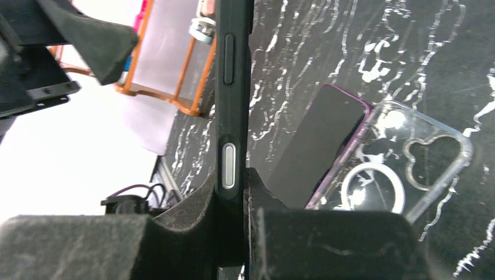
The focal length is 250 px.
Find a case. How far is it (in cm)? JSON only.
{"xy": [368, 183], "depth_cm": 21.7}
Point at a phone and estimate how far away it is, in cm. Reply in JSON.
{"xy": [337, 114], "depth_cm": 24.7}
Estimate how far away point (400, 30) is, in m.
0.221
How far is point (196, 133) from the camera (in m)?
0.574
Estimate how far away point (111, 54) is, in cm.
22.2
